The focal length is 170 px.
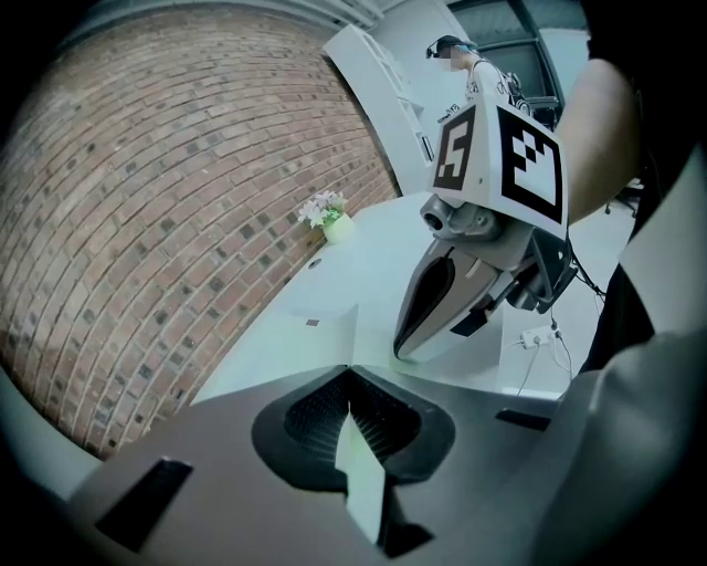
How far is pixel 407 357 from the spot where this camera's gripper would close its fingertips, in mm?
45

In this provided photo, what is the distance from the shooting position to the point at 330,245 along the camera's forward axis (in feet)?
2.15

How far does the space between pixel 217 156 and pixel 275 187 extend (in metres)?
0.24

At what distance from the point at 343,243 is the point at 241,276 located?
375 millimetres

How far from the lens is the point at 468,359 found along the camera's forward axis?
0.16 metres

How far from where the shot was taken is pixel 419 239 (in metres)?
0.39

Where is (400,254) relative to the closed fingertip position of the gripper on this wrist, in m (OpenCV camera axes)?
(0.112, -0.120, 0.276)

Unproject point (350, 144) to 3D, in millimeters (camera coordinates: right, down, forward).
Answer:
(4, -854, 855)

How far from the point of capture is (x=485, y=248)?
83 mm

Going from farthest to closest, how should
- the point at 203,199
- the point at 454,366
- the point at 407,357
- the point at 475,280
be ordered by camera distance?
the point at 203,199
the point at 454,366
the point at 407,357
the point at 475,280

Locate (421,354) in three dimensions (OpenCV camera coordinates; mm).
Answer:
(57, 58, 122)

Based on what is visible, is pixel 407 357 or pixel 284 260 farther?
pixel 284 260

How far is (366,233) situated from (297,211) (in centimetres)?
30.4

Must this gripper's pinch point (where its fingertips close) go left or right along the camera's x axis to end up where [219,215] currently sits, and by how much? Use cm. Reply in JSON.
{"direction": "left", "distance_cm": 42.3}

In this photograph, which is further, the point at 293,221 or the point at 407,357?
the point at 293,221

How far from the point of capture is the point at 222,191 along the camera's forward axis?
0.42 m

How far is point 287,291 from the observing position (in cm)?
55.2

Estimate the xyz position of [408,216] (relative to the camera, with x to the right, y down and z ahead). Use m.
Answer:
(0.196, -0.224, 0.524)

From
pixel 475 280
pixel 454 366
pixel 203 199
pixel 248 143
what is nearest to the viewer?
pixel 475 280

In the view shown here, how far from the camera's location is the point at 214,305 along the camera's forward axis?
43.2 centimetres

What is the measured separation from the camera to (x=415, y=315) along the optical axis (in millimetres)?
141

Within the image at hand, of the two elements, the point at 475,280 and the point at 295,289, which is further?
the point at 295,289

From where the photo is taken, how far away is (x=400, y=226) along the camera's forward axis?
1.623 feet

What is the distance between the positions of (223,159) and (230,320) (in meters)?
0.54

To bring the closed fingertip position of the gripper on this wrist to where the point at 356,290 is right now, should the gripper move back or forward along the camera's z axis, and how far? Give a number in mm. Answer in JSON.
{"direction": "forward", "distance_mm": 259}

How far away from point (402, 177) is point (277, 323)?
127.3 centimetres

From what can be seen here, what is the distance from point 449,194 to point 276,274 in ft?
1.98
